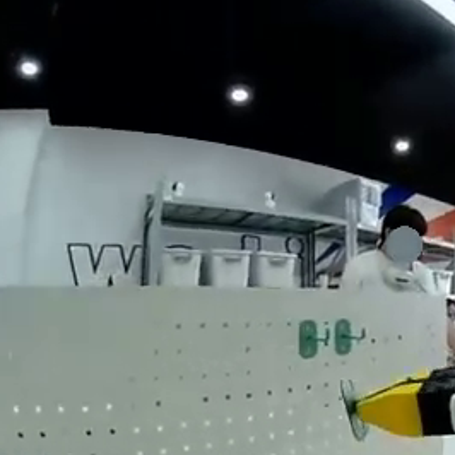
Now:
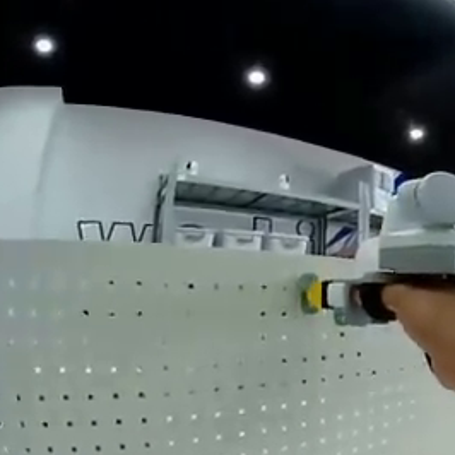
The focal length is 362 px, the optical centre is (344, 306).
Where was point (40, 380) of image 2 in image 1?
[27, 417]
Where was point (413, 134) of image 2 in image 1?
[398, 146]
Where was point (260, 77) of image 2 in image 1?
[243, 95]
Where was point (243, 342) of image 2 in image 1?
[226, 376]
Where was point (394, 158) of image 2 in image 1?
[380, 171]
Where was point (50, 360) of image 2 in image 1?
[42, 399]
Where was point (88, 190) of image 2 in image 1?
[76, 213]
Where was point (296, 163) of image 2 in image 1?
[283, 179]
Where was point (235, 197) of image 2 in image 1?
[221, 216]
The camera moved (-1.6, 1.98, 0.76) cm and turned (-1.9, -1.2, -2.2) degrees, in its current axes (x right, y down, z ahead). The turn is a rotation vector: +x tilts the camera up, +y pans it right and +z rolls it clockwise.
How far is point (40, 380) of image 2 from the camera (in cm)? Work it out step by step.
Match in image 1: (27, 417)
Lens distortion: too large to triangulate
Estimated depth ≈ 23.4 cm
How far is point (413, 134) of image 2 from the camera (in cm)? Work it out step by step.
Match in image 1: (398, 146)
Lens distortion: too large to triangulate
Estimated depth ≈ 348.1 cm
